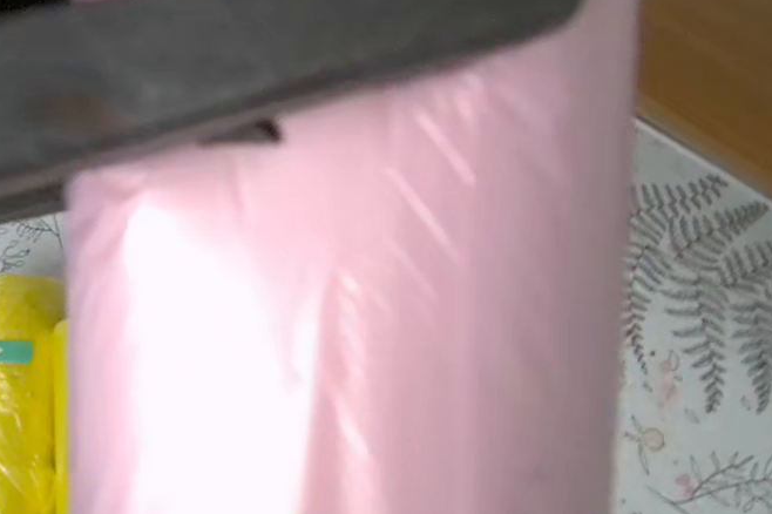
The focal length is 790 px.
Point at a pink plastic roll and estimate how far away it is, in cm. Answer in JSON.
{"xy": [345, 297], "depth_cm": 5.9}
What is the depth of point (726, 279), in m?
0.357
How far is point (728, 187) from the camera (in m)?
0.371
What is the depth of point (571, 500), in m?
0.064
